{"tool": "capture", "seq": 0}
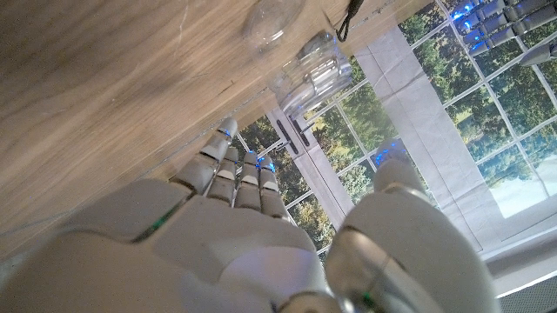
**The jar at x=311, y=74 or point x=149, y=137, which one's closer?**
jar at x=311, y=74

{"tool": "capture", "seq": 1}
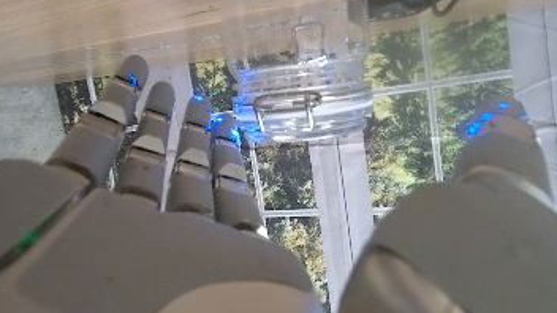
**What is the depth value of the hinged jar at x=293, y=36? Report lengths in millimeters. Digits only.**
169

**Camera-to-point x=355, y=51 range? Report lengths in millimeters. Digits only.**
177

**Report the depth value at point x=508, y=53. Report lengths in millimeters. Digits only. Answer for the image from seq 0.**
569

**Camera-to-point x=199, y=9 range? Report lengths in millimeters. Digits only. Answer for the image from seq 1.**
280

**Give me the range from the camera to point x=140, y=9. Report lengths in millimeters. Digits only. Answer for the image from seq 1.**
256

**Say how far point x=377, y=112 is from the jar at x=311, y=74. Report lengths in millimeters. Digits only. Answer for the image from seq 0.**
550

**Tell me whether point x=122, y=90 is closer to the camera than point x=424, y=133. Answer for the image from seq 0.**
Yep.

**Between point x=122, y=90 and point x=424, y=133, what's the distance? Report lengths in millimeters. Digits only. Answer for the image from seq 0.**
745

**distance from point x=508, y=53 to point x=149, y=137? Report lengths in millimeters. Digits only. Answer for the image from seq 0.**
936

